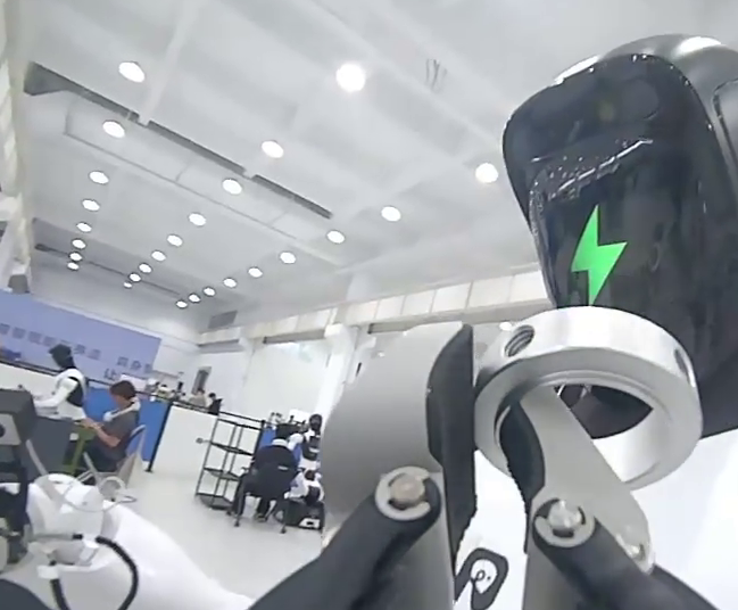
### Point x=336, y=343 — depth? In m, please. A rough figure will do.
around 8.8m

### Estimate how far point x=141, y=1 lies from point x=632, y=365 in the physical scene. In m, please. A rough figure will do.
around 7.3m

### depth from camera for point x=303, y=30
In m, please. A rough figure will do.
around 6.1m

